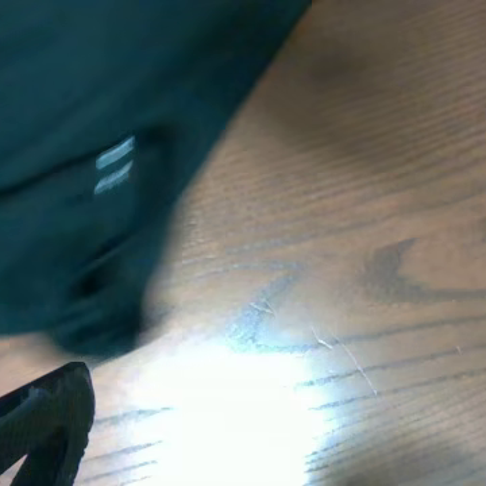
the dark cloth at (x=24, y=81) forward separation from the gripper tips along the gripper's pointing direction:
0.21 metres
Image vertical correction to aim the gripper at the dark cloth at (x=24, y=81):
up
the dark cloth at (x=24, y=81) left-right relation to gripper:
left
